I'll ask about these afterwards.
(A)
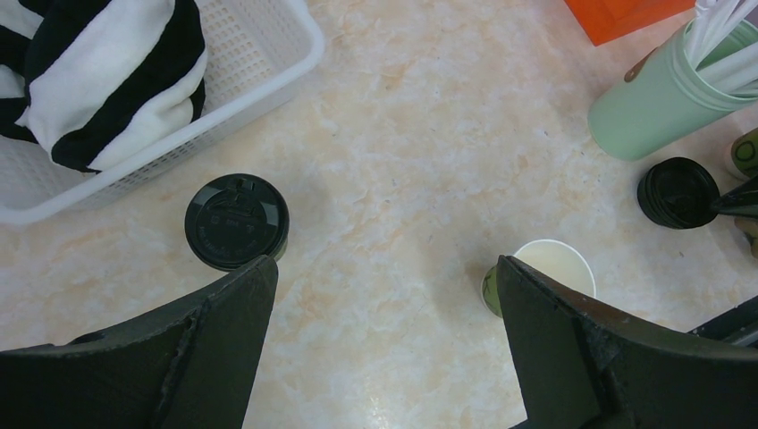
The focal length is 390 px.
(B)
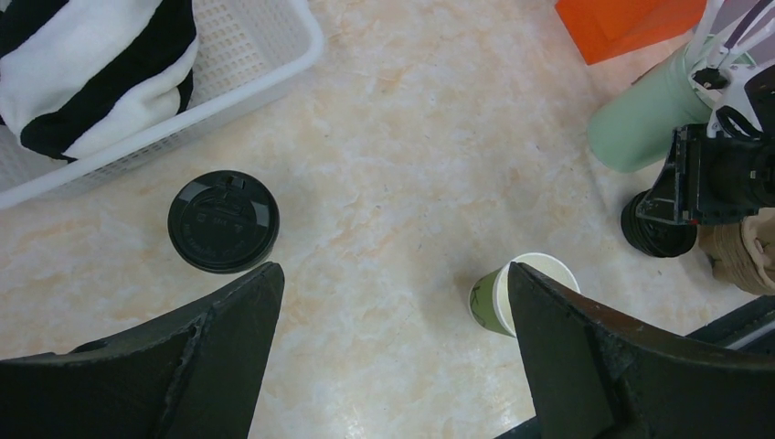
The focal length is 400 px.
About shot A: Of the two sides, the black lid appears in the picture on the left.
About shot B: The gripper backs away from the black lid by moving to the right.
